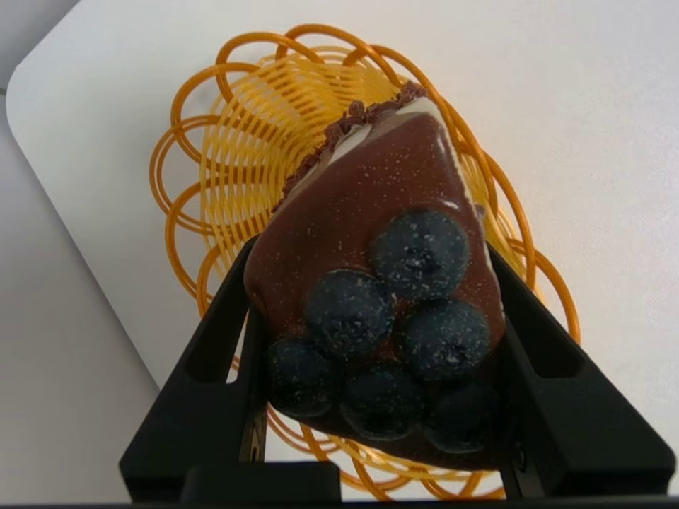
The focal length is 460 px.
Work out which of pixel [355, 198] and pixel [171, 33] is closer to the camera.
pixel [355, 198]
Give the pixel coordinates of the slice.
[372, 197]
